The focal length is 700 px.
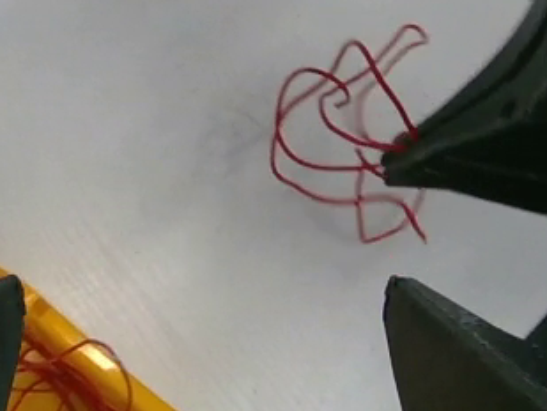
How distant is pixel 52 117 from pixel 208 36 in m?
0.115

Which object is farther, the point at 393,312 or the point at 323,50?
the point at 323,50

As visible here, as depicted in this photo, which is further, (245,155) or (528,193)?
(245,155)

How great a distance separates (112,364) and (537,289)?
33.0 centimetres

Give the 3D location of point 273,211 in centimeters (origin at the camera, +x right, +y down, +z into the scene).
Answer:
(-0.1, 0.4, 43.9)

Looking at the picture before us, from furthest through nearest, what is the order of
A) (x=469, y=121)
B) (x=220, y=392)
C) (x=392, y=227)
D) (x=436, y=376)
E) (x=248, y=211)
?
(x=392, y=227)
(x=248, y=211)
(x=220, y=392)
(x=469, y=121)
(x=436, y=376)

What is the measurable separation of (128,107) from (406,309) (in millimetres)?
310

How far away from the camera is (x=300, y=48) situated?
47.1 cm

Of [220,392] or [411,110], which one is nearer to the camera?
[220,392]

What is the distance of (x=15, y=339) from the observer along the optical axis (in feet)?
0.453

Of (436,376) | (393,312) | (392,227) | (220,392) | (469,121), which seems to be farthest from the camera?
(392,227)

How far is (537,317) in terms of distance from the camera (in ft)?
1.661

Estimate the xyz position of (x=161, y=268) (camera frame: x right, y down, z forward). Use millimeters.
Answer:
(-66, 37, 403)

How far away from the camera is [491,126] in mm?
292

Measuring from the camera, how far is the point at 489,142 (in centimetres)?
30.1

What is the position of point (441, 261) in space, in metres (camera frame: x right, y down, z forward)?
(0.113, 0.038, 0.483)

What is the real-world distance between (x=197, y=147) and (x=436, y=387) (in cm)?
32.4

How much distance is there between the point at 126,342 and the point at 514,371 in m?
0.318

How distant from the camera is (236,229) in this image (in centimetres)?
42.7

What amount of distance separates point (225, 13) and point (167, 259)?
167 mm

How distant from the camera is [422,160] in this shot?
0.323 meters

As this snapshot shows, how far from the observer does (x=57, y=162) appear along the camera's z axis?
39.0cm

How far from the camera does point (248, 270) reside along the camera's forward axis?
42.5 centimetres
